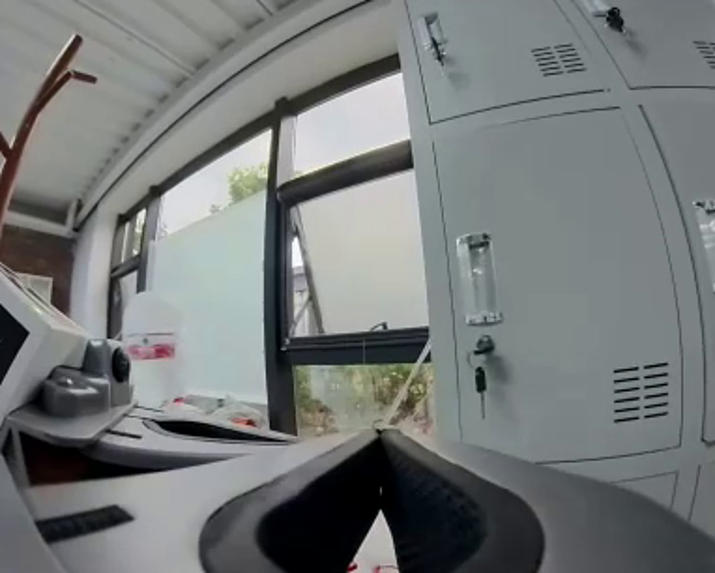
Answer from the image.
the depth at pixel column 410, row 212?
Around 119.3 centimeters.
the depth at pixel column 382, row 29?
Around 113.7 centimeters.
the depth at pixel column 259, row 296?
Around 149.3 centimeters.
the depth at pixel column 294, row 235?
Around 148.9 centimeters.
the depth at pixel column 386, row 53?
Around 128.2 centimeters.
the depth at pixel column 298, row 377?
Around 138.0 centimeters.
